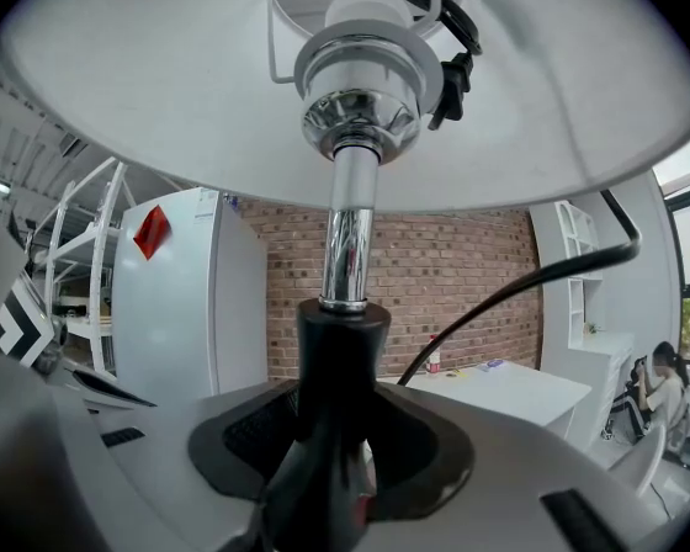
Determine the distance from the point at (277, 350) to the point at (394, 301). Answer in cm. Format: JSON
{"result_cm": 75.2}
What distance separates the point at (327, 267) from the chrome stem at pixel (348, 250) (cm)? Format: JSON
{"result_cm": 1.2}
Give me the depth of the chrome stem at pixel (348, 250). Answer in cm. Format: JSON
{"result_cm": 7.7}
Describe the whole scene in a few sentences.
A lamp with a pale shade and a shiny metal stem fills the foreground, with a black gripper below it. Behind it are a brick wall, a white table, a tall pale cabinet-like unit with a red diamond on it, and white shelving. On the right, a person with dark hair sits near a window.
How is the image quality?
The view is strongly curved by a wide-angle lens, with dark corners and a slightly soft background.
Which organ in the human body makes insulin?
The pancreas
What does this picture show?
It shows a wide-angle view from a gripper close to a lamp, in a room with a brick wall and white furniture.
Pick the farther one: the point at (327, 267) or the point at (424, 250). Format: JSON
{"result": "point at (424, 250)"}
